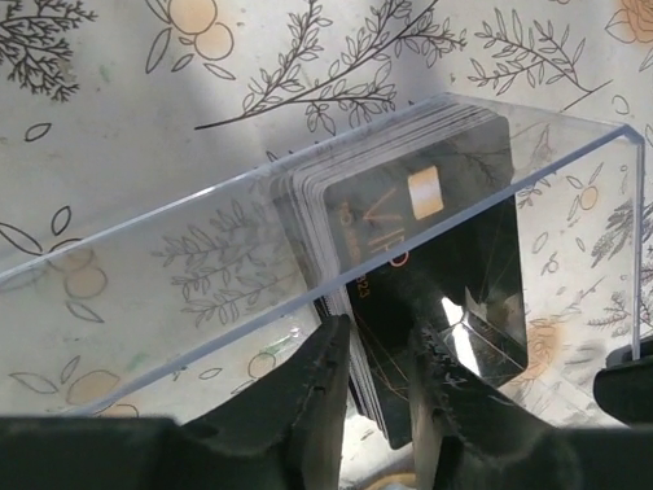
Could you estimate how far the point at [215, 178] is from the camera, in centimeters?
13.9 cm
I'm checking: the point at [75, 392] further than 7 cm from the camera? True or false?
true
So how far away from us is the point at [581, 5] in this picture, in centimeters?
16.6 cm
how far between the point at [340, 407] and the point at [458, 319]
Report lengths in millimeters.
53 mm
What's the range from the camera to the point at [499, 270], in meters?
0.151 m
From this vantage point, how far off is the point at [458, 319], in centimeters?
15.2 cm
